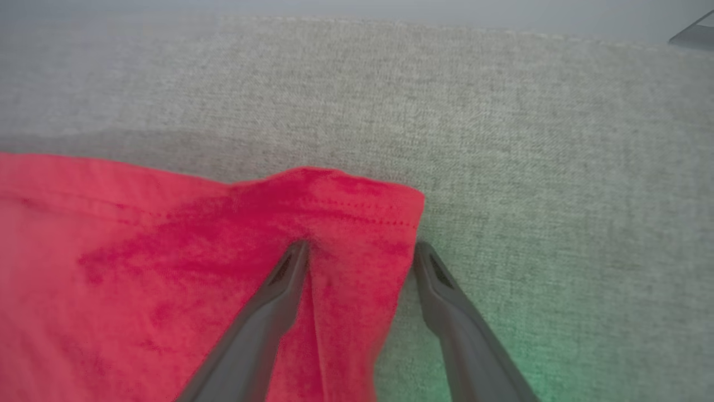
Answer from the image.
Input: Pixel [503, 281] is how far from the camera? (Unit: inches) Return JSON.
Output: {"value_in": 4.2}
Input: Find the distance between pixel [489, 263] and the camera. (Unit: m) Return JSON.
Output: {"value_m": 0.109}
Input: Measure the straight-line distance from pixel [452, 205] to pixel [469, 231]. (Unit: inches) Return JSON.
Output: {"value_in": 0.5}
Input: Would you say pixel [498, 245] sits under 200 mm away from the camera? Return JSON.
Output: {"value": true}
